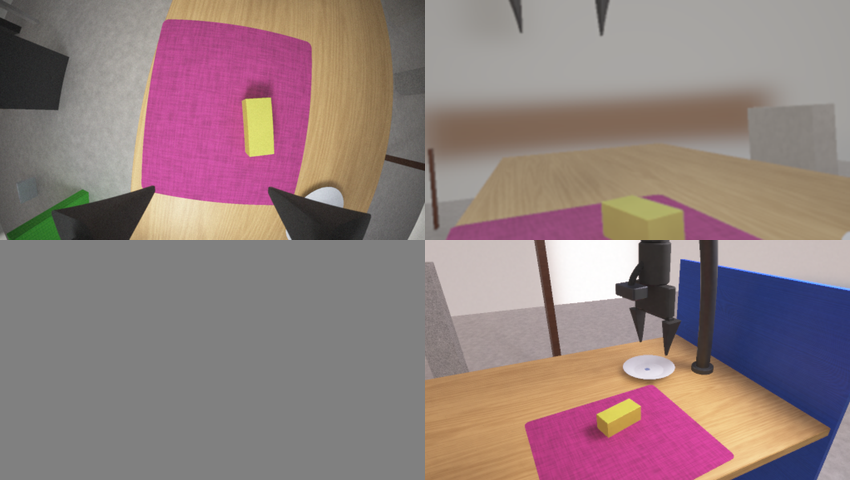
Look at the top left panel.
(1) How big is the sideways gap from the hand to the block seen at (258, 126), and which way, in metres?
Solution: 0.096 m right to line up with the block seen at (258, 126).
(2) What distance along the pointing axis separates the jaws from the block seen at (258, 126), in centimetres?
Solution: The block seen at (258, 126) is 22.5 cm ahead.
